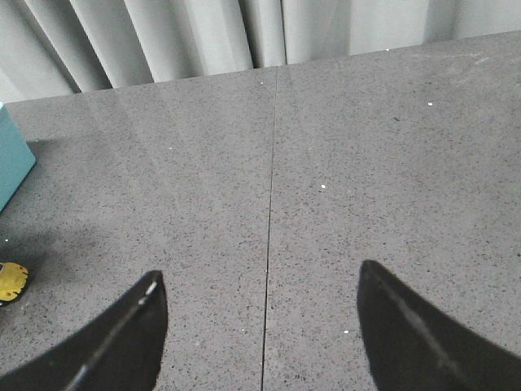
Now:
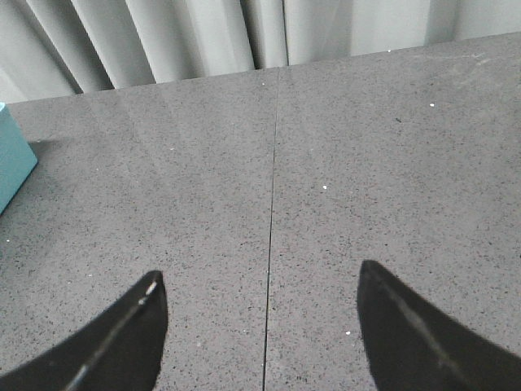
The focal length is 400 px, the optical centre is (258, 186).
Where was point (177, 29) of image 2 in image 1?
[175, 28]
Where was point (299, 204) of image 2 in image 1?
[298, 203]
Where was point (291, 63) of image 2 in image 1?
[290, 63]
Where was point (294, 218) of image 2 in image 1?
[292, 217]
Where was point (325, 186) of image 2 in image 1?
[323, 186]
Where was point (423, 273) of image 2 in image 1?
[421, 272]
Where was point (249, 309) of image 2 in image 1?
[247, 308]
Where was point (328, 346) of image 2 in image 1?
[326, 345]
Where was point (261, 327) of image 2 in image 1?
[260, 326]
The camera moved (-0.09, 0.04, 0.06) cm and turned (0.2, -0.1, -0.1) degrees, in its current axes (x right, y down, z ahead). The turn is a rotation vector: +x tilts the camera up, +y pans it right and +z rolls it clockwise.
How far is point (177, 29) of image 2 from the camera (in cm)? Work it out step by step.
Match in image 1: (175, 28)
Lens distortion: small
Corrected for the turn = (175, 28) rotated by (-0.2, 0.1, 0.1) degrees = (176, 30)
Shift in x = 176 - 177 = -1 px, too small to triangulate
Depth: about 69.3 cm
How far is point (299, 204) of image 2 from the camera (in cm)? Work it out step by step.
Match in image 1: (298, 203)
Lens distortion: small
Corrected for the turn = (298, 203) rotated by (-0.2, 0.1, 0.1) degrees = (299, 204)
Shift in x = 299 - 299 = 0 px, too small to triangulate
Depth: about 46.6 cm
